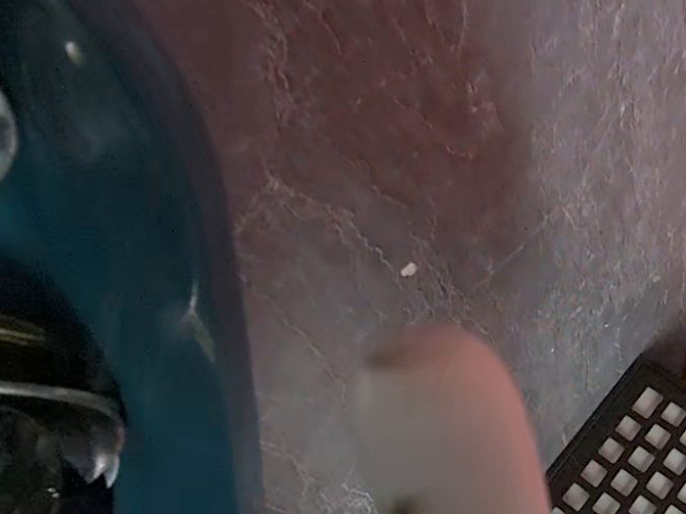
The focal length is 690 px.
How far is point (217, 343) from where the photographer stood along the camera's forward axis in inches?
4.68

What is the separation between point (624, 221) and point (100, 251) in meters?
0.30

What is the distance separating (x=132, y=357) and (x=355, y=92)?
98 mm

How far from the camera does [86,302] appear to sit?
14.7 cm

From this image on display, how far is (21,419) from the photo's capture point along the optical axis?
0.14 meters

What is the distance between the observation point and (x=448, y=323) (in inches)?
11.30

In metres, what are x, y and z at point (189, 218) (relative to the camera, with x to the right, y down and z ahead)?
(-0.019, -0.004, 0.108)

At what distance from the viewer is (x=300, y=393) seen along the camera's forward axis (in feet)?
0.81

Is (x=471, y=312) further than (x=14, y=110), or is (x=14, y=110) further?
(x=471, y=312)

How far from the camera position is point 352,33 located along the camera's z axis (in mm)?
200

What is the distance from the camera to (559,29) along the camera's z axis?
0.834 feet

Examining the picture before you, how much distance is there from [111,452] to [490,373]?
0.12 metres

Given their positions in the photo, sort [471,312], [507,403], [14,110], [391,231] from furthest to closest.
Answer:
[471,312] → [391,231] → [14,110] → [507,403]

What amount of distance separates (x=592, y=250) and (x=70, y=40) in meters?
0.30

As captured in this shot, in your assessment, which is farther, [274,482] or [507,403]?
[274,482]

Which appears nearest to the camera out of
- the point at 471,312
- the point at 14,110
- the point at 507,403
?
the point at 507,403

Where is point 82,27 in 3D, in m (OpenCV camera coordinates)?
(-0.025, -0.022, 0.090)

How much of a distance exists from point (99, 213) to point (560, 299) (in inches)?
10.55

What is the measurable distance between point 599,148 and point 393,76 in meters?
0.14

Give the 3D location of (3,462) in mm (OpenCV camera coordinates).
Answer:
(-55, 34, 138)

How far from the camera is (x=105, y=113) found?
102mm

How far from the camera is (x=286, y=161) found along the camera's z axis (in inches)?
8.02
